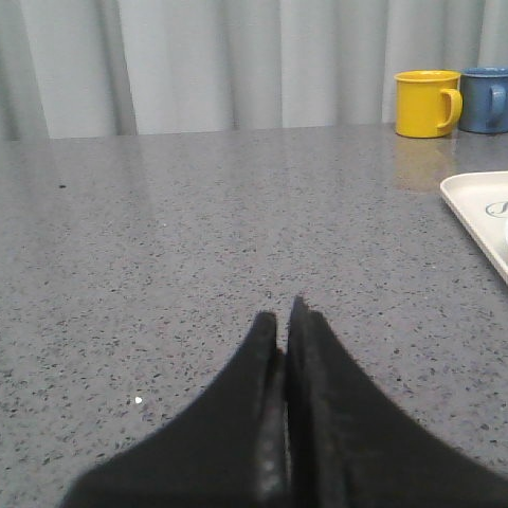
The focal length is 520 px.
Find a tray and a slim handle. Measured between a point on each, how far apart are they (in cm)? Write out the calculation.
Tray: pixel (483, 200), depth ≈ 41.2 cm
Slim handle: pixel (496, 90), depth ≈ 57.7 cm
Offset in the image plane ≈ 15.1 cm
Depth offset = 57.7 - 41.2 = 16.5 cm
Straight-line distance = √(offset in the image plane² + depth offset²) = √(15.1² + 16.5²) = 22.4 cm
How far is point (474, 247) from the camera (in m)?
0.341
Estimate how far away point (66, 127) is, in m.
0.689
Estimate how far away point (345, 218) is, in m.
0.399
